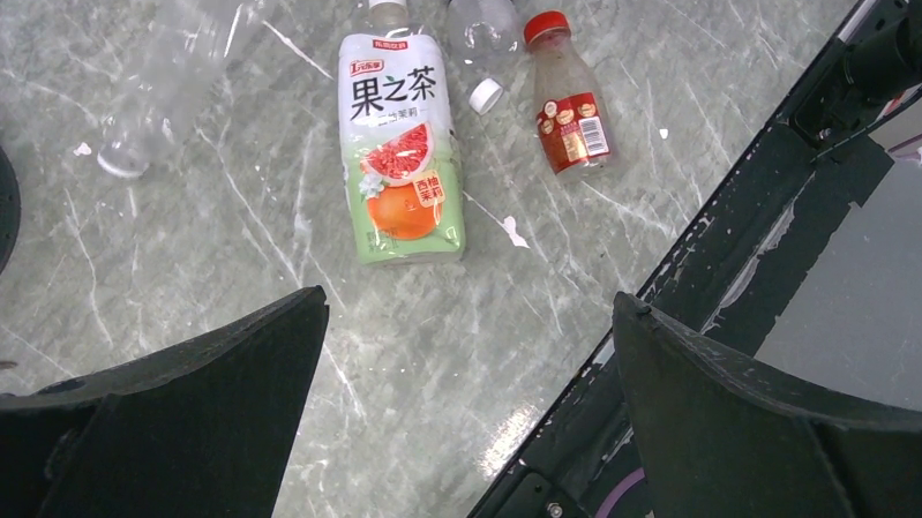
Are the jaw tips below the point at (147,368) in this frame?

No.

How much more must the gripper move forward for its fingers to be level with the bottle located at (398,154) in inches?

7.7

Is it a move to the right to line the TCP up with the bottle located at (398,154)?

No.

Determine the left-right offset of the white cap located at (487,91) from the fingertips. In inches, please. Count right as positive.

0.1

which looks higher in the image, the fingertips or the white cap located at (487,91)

The white cap located at (487,91).

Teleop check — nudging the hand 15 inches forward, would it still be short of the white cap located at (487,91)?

No.

